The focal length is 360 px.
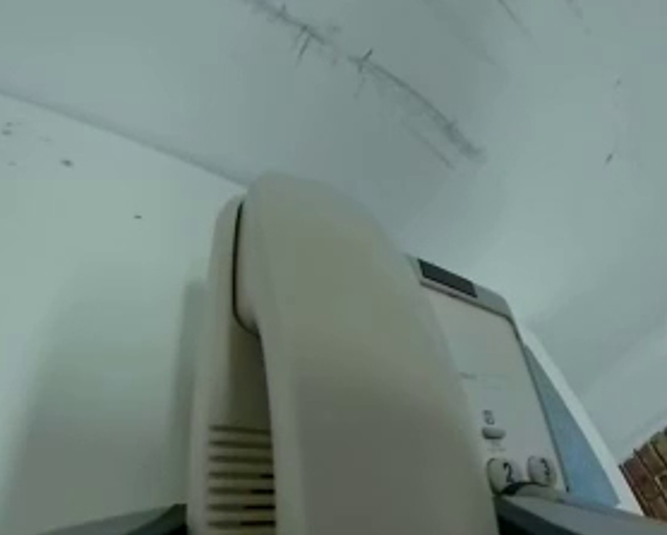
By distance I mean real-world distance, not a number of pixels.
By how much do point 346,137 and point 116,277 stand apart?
0.742ft

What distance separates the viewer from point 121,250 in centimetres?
17.4

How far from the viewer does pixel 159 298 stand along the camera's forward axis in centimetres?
16.5

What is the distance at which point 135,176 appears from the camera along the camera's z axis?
0.23 meters

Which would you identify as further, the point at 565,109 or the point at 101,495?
the point at 565,109

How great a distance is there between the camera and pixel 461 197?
0.38 m

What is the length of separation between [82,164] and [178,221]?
75 mm

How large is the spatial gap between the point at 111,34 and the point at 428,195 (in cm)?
30.9

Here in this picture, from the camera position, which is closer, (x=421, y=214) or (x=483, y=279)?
(x=421, y=214)

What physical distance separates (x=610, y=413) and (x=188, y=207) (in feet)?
3.95

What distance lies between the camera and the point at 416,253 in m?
0.41

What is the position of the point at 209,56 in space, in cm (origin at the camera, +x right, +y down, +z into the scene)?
(-8.9, -15.8, 25.0)

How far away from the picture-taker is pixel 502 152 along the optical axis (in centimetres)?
35.9

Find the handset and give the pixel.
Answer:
(337,442)

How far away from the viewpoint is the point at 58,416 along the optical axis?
0.317ft

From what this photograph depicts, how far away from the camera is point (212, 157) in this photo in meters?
0.29

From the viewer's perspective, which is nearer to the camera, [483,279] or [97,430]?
[97,430]

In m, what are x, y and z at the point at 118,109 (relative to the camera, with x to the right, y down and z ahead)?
(-0.162, -0.126, 0.251)
